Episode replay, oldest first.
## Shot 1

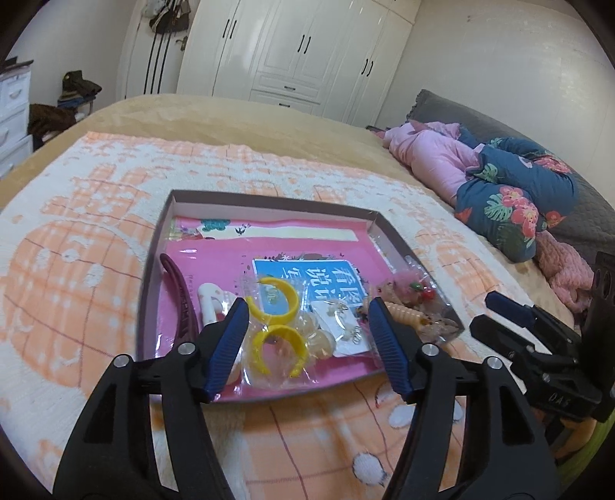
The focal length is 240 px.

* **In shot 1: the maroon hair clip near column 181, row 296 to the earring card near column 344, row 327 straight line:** 141 mm
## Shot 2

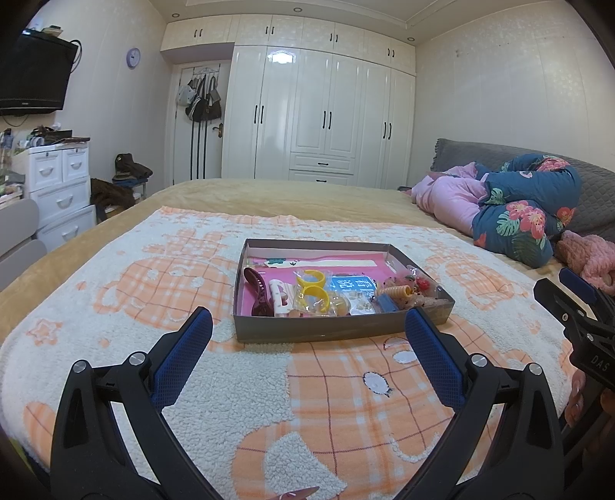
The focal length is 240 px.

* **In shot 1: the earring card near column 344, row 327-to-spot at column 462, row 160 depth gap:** 542 mm
